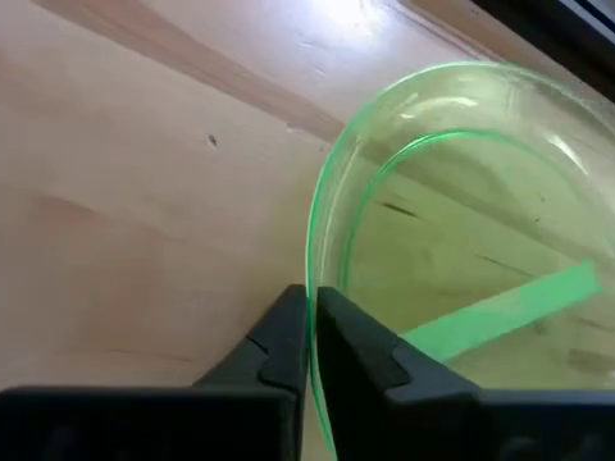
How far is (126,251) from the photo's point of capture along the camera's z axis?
0.09 metres

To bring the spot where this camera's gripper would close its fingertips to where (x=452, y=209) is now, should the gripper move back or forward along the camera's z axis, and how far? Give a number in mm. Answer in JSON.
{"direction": "forward", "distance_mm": 30}

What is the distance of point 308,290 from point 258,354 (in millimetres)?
38

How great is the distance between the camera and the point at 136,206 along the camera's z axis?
0.296ft

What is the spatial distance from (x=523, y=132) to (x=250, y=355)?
147 millimetres

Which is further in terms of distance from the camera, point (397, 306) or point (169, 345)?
point (397, 306)

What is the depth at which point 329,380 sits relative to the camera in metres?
0.09

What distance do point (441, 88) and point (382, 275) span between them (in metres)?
0.07

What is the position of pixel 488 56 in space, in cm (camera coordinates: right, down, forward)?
(7.0, -6.7, 16.5)

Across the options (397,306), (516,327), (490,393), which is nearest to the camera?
(490,393)

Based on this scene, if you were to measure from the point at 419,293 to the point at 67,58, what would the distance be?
0.11 metres

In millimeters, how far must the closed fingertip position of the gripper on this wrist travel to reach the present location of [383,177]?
46

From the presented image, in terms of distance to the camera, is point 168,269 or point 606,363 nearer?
point 168,269

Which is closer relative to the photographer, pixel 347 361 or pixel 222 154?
pixel 347 361

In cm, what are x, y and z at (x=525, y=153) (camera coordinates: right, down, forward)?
(8.3, -3.0, 16.5)

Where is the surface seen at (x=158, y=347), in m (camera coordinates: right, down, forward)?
(-0.032, 0.025, 0.087)

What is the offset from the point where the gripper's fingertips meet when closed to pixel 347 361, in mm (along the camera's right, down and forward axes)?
(5, 3, -37)

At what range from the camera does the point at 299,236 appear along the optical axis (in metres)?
0.11

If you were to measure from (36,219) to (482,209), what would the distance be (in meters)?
0.13

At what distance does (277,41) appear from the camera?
0.12m

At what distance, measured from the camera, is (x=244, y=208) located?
0.337 ft

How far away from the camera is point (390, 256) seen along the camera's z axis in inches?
4.85

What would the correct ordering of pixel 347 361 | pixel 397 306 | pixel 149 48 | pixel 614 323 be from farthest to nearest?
pixel 614 323 > pixel 397 306 > pixel 149 48 > pixel 347 361

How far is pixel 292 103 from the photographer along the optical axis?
11.6 cm

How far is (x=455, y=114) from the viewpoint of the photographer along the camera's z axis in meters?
0.15

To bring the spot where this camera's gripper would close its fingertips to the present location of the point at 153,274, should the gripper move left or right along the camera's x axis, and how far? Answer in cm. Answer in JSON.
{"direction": "left", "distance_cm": 3.6}

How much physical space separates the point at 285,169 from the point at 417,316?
58mm
